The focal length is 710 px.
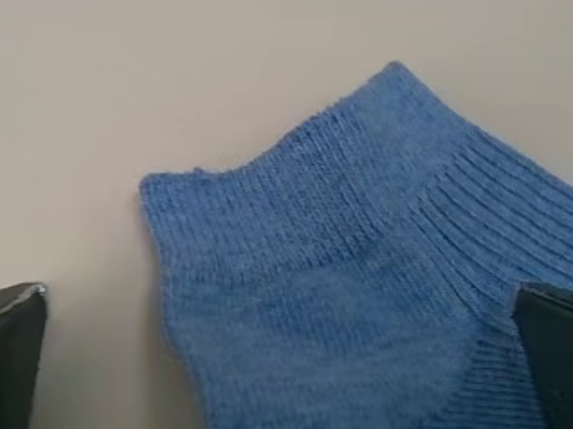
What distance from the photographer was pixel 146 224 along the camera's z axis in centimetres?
11.1

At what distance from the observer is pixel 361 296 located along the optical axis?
0.106m

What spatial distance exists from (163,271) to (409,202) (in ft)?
0.133

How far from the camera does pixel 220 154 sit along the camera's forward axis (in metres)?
0.130

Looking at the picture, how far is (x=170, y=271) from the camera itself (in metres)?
0.102

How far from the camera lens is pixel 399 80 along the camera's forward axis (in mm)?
128

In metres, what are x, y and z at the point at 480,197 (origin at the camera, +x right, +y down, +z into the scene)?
(0.031, -0.003, 0.119)

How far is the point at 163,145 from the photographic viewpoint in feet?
0.420

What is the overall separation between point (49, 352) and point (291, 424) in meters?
0.039

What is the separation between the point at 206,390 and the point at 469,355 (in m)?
0.041

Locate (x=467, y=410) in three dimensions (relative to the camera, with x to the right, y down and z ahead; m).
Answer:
(0.024, 0.026, 0.098)

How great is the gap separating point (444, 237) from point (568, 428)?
3.7 centimetres

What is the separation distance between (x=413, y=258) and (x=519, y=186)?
0.024 m

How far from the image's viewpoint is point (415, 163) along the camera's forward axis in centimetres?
12.0

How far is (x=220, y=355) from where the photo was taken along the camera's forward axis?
0.089 m

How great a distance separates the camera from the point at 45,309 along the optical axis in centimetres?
9.4

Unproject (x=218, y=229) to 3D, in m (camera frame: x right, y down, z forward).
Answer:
(-0.010, 0.002, 0.108)
